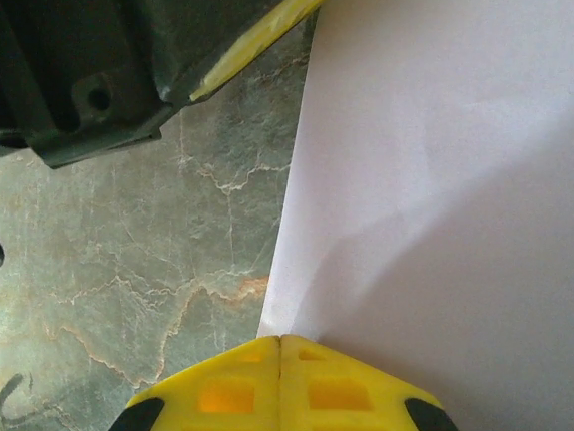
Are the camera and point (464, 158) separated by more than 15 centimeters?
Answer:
no
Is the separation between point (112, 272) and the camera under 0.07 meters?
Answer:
no
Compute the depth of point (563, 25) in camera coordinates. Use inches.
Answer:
about 2.5 inches
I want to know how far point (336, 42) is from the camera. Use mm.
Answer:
about 92 millimeters
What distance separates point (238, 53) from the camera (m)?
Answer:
about 0.060 meters
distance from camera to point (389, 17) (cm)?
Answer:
about 8.3 centimeters
